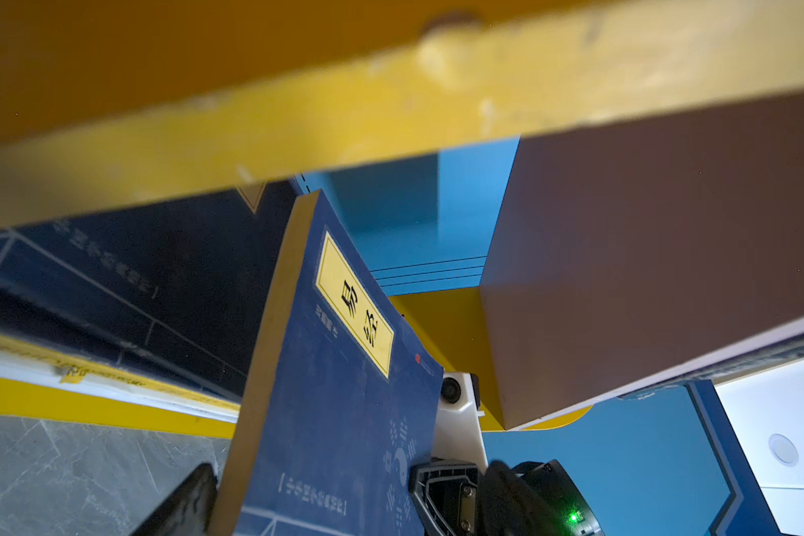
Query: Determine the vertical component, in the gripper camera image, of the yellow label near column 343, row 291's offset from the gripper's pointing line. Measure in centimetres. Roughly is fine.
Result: On the wrist cam picture, the yellow label near column 343, row 291 is away from where the fingers aim, vertically, by 2 cm up.
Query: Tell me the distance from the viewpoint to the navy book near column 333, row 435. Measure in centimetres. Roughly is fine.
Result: Seen from the camera, the navy book near column 333, row 435 lies at a depth of 13 cm.
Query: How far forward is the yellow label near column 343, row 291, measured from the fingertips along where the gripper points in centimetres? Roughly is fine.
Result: Moving straight along its axis, the tool tip reaches the level of the yellow label near column 343, row 291 after 7 cm.
